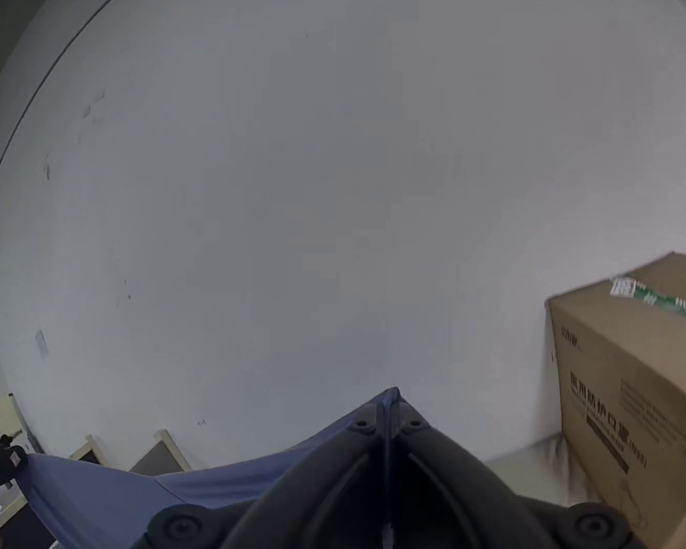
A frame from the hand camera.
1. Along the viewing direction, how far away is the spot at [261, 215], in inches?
31.5 inches.
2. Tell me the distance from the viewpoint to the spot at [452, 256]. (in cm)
Approximately 71.8 centimeters.
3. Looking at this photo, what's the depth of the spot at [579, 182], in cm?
Around 60.1 centimeters.
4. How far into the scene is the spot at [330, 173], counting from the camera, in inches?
29.3 inches.
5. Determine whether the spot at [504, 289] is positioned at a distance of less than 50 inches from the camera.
yes
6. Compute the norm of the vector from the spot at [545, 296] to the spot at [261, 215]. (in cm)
It's about 82.5 centimeters.
